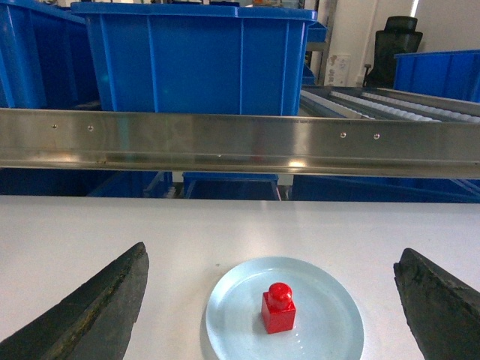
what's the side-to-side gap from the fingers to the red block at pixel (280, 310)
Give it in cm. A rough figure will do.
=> right: 3
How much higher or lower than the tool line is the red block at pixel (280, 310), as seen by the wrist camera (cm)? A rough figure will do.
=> down: 22
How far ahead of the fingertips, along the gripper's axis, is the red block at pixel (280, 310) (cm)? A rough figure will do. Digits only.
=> 14
